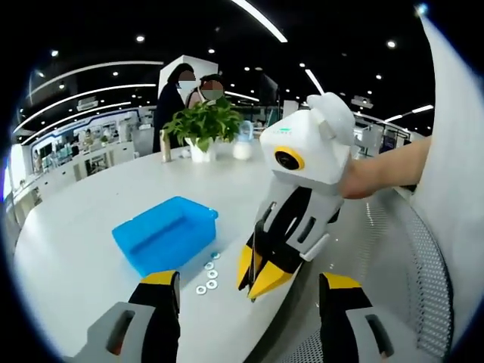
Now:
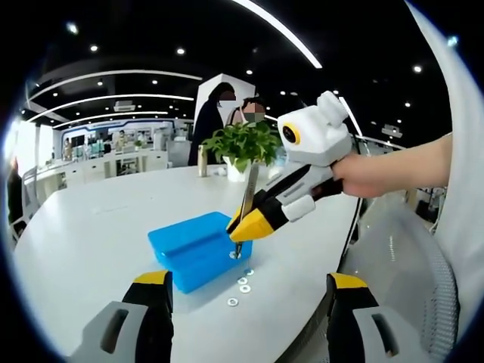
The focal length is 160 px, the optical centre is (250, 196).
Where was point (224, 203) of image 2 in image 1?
[189, 185]
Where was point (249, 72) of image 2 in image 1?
[211, 51]
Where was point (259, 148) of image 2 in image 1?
[220, 125]
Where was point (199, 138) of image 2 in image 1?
[160, 123]
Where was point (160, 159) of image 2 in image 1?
[127, 150]
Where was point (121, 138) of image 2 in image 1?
[87, 137]
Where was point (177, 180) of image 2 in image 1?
[142, 169]
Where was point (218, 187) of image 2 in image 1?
[182, 170]
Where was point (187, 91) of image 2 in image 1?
[148, 78]
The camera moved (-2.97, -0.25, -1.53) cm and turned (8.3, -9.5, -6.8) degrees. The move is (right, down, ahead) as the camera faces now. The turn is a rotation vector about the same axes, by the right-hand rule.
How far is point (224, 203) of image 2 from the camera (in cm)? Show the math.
Match in image 1: (189, 185)
Lens distortion: small
Without the rotation = (189, 185) rotated by (-8.3, 9.5, 6.8) degrees = (218, 203)
Parallax in x = 218 - 224 = -6 px, too small to triangulate
Depth by eye: about 54.8 cm
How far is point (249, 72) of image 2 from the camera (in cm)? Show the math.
Match in image 1: (211, 51)
Lens distortion: too large to triangulate
Depth by eye: about 266.6 cm
